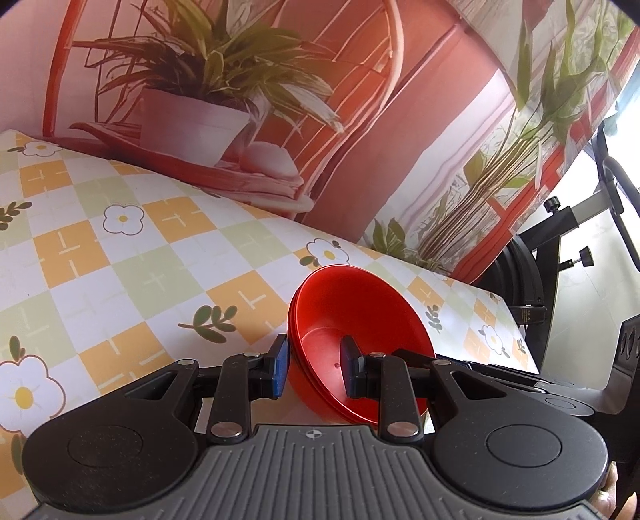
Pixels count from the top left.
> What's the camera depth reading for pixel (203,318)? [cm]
Somewhere near 21.7 cm.
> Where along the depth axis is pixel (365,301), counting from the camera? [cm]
Approximately 22.7 cm.
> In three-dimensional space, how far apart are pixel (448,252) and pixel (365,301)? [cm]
Close to 50.1 cm.
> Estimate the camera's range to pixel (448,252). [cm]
Depth: 64.3 cm.
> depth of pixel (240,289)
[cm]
Roughly 25.3 cm.
